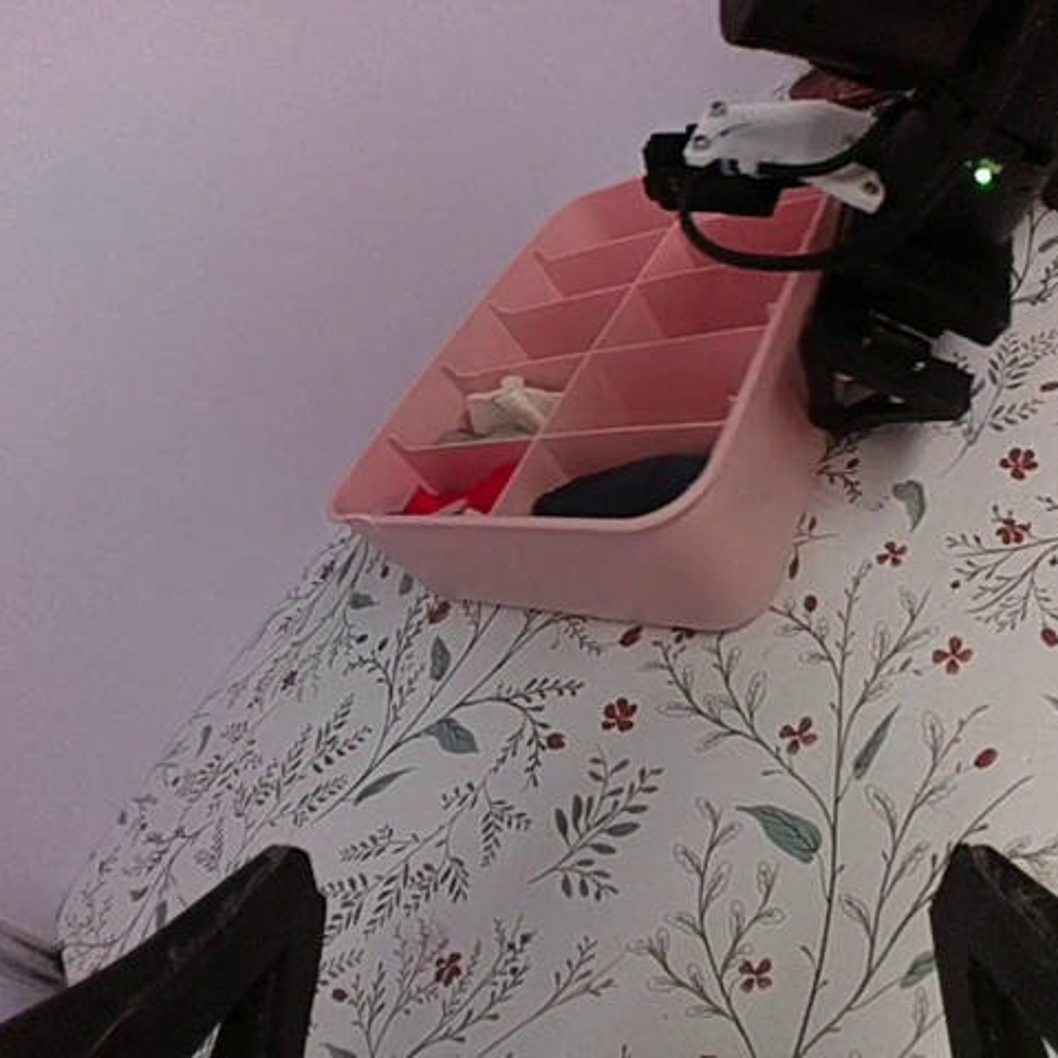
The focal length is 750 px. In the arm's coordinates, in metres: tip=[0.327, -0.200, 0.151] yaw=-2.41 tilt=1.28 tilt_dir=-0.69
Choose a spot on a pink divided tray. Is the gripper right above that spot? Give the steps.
Pink divided tray: pixel (677, 554)
Spot straight below the gripper: (856, 1007)
Gap right in the picture ≈ -0.026 m
Gap up in the picture ≈ 0.150 m
Picture right, in the arm's axes = (cos(yaw), sin(yaw)) = (cos(-2.41), sin(-2.41)) = (-0.744, -0.668)
Picture up, in the arm's axes = (-sin(yaw), cos(yaw)) = (0.668, -0.744)
Move = gap right × picture right + gap up × picture up = -0.026 × (-0.744, -0.668) + 0.150 × (0.668, -0.744) = (0.120, -0.094) m
Target = tip + move = (0.327, -0.200) + (0.120, -0.094) = (0.447, -0.294) m
Length of the move = √(0.120² + (-0.094)²) = 0.152 m
Lined up (within 0.02 m)? 0.152 ≥ 0.02, so no
